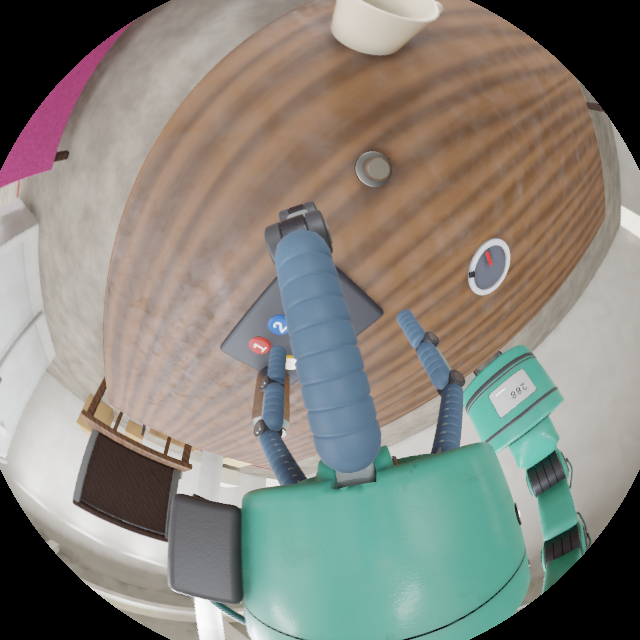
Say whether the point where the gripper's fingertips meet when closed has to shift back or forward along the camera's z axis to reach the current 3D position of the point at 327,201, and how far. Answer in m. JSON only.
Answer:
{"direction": "forward", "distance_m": 0.065}

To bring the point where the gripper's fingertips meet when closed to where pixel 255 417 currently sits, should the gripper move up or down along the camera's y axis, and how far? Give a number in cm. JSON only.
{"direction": "down", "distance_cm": 17.1}

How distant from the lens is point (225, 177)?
0.674ft

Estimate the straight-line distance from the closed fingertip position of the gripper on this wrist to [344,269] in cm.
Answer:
14.2

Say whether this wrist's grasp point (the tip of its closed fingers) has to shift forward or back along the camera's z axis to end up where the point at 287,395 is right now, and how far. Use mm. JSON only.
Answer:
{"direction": "forward", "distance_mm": 184}

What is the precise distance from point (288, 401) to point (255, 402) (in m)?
0.06

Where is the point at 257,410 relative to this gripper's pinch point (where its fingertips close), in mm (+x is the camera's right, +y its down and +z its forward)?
(-111, 162, 141)

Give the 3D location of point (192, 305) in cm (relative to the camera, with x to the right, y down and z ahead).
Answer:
(-21.3, -2.4, 31.2)

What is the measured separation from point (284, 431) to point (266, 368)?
122 mm

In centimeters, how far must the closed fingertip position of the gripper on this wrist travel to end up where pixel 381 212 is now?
16.8

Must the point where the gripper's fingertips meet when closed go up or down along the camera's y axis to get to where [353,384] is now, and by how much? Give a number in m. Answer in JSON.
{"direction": "down", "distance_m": 0.028}

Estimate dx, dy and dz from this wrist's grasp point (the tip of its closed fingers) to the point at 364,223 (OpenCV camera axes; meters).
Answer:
(0.050, -0.115, 0.086)

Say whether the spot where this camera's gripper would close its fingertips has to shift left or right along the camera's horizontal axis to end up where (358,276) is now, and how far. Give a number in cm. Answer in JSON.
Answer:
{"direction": "right", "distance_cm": 4.8}

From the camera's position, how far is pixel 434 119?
164mm

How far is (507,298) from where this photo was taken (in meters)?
0.36

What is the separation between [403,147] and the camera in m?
0.20

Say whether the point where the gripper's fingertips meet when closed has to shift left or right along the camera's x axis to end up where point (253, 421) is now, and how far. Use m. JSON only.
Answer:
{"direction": "left", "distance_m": 0.118}

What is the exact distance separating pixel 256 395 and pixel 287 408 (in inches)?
2.32

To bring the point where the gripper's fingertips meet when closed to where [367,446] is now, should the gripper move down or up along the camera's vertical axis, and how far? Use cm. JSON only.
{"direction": "down", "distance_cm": 4.0}

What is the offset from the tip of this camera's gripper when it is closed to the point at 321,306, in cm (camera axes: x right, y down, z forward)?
(-0.9, 1.2, -13.0)
